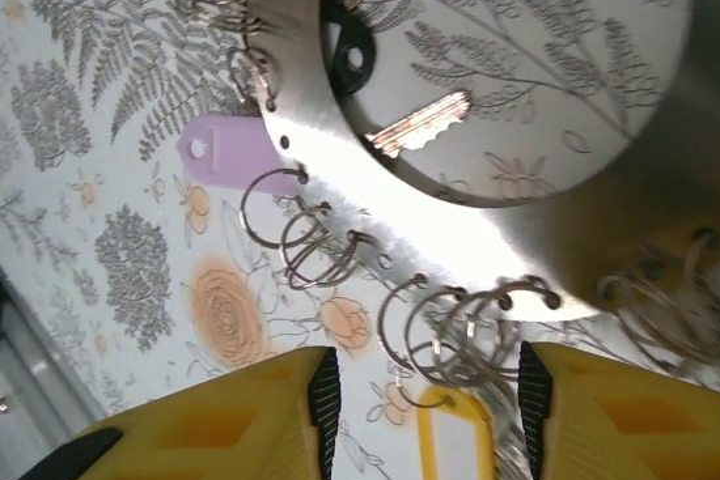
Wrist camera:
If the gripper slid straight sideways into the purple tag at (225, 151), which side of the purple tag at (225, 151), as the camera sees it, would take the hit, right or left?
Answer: right
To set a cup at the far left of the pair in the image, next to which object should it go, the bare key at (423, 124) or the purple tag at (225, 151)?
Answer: the purple tag
